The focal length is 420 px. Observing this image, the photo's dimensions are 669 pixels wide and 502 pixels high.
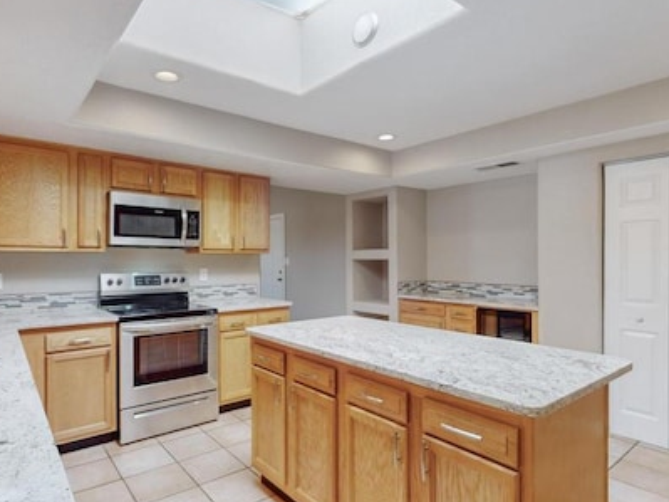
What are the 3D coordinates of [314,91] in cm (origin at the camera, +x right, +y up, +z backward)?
(-15, 100, -270)

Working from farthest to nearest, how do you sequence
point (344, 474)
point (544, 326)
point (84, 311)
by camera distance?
point (544, 326)
point (84, 311)
point (344, 474)

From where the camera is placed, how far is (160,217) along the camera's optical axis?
10.6ft

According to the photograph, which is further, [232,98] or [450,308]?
[450,308]

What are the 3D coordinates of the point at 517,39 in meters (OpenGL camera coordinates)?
(0.85, 1.01, -2.22)

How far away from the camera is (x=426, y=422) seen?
152 cm

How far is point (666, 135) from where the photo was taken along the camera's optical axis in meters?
3.21

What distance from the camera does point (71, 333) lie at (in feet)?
8.38

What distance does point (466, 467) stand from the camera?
1417 millimetres

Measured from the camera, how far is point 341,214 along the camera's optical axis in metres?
5.95

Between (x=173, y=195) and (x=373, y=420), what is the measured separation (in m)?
2.47

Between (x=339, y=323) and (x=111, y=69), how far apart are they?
194 centimetres

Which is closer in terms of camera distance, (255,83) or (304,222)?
(255,83)

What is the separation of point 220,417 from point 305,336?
5.53ft

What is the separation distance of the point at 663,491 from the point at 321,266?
4040mm

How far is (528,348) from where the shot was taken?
201 cm

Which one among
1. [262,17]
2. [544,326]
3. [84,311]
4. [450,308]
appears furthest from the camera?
[450,308]

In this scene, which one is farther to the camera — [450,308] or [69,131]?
[450,308]

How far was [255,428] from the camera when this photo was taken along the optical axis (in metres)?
2.35

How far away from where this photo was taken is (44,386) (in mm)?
2429

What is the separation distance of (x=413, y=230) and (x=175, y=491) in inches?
143

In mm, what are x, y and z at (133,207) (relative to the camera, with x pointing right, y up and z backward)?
(-1561, 335, -3072)

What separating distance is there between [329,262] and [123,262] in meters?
3.11
